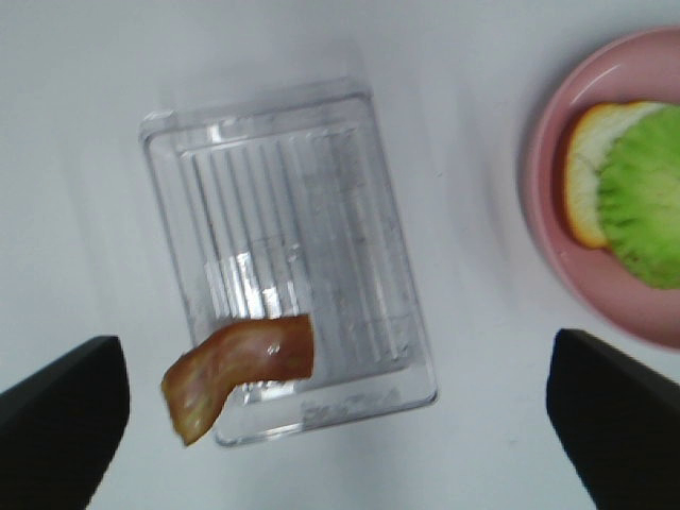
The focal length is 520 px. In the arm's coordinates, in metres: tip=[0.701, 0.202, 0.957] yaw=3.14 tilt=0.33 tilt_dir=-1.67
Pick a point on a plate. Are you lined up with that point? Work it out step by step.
Plate: pixel (635, 68)
Going straight down, the gripper lands at: (319, 266)
Gap right in the picture ≈ 0.205 m
Gap up in the picture ≈ 0.132 m
Picture right, in the arm's axes = (cos(yaw), sin(yaw)) = (cos(3.14), sin(3.14)) = (-1.000, 0.002)
Picture up, in the arm's axes = (-sin(yaw), cos(yaw)) = (-0.002, -1.000)
Move = gap right × picture right + gap up × picture up = 0.205 × (-1.000, 0.002) + 0.132 × (-0.002, -1.000) = (-0.205, -0.132) m
Target = tip + move = (0.701, 0.202) + (-0.205, -0.132) = (0.496, 0.070) m
Distance to move = √((-0.205)² + (-0.132)²) = 0.244 m
Lined up (within 0.02 m)? 0.244 ≥ 0.02, so no
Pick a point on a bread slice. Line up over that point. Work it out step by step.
Bread slice: pixel (606, 121)
Going straight down, the gripper lands at: (319, 266)
Gap right in the picture ≈ 0.179 m
Gap up in the picture ≈ 0.095 m
Picture right, in the arm's axes = (cos(yaw), sin(yaw)) = (cos(3.14), sin(3.14)) = (-1.000, 0.002)
Picture up, in the arm's axes = (-sin(yaw), cos(yaw)) = (-0.002, -1.000)
Move = gap right × picture right + gap up × picture up = 0.179 × (-1.000, 0.002) + 0.095 × (-0.002, -1.000) = (-0.179, -0.095) m
Target = tip + move = (0.701, 0.202) + (-0.179, -0.095) = (0.522, 0.107) m
Distance to move = √((-0.179)² + (-0.095)²) = 0.203 m
Already lined up (within 0.02 m)? 0.203 ≥ 0.02, so no
